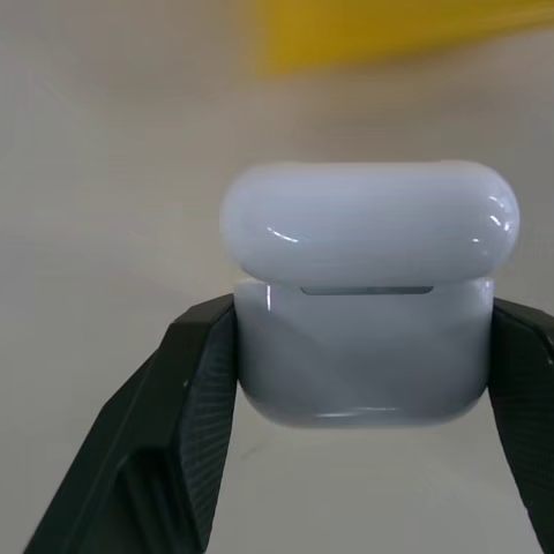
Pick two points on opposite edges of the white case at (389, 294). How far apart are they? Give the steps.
Actual size ≈ 4.8 cm
Edge pixels: (234, 296), (493, 293)
Size in pixels = sqrt((493 - 234)^2 + (296 - 293)^2) = 259 px
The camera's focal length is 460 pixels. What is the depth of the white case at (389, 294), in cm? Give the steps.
Distance = focal length * actual size / size in pixels = 460 * 4.8 / 259 = 8.5 cm
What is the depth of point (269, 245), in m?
0.075
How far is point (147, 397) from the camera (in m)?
0.064
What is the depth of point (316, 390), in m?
0.085
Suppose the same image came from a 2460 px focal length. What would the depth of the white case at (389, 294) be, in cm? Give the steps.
Distance = focal length * actual size / size in pixels = 2460 * 4.8 / 259 = 45.6 cm
